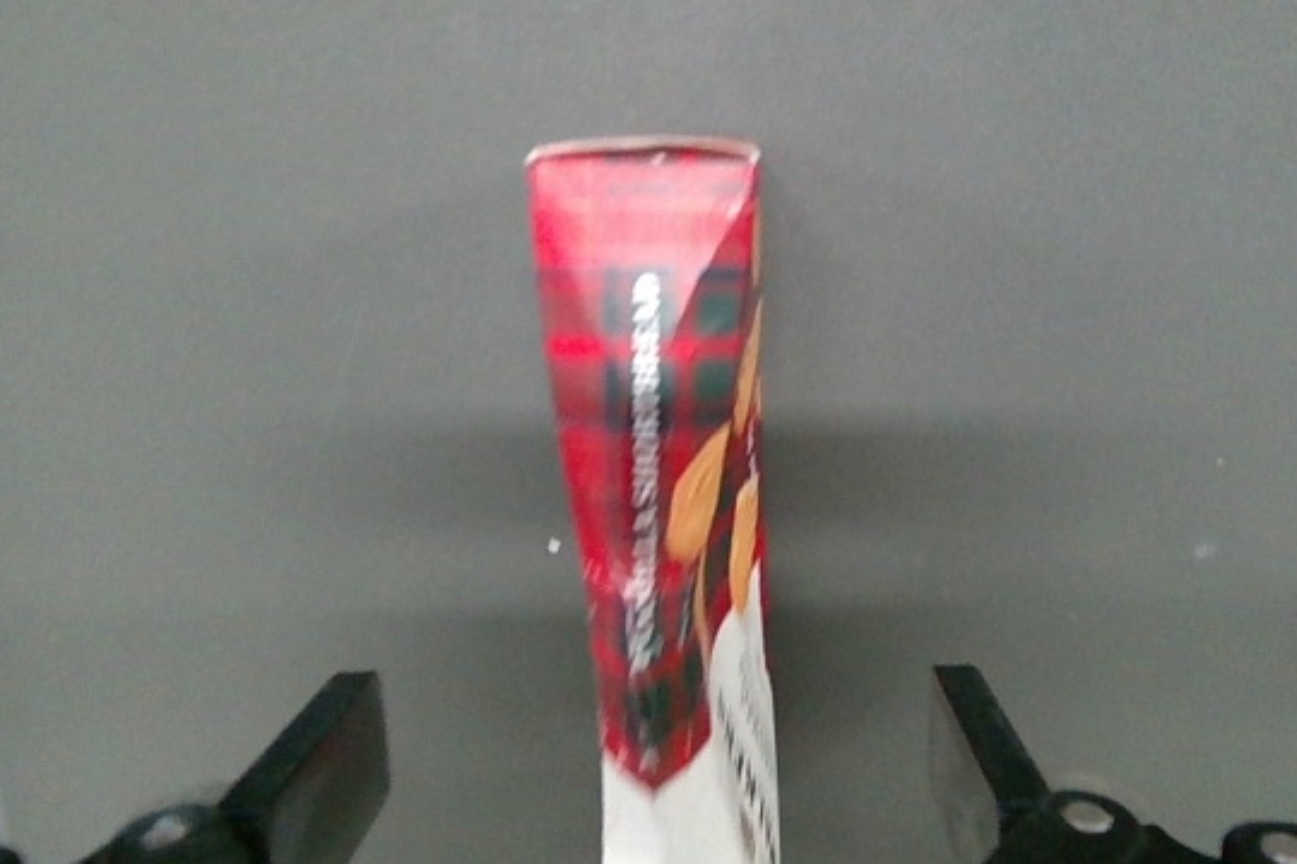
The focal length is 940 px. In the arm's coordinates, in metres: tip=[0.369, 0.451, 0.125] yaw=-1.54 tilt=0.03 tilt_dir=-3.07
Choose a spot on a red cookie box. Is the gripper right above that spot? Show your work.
Red cookie box: pixel (662, 511)
Going straight down, the gripper lands at: (655, 633)
Offset right in the image ≈ 0.002 m
Offset up in the image ≈ 0.024 m
Image right, in the arm's axes = (cos(yaw), sin(yaw)) = (cos(-1.54), sin(-1.54)) = (0.031, -1.000)
Image up, in the arm's axes = (-sin(yaw), cos(yaw)) = (1.000, 0.031)
Move = offset right × image right + offset up × image up = 0.002 × (0.031, -1.000) + 0.024 × (1.000, 0.031) = (0.024, -0.001) m
Goal = tip + move = (0.369, 0.451) + (0.024, -0.001) = (0.393, 0.450) m
Length of the move = √(0.024² + (-0.001)²) = 0.024 m
Lined up (within 0.02 m)? 0.024 ≥ 0.02, so no
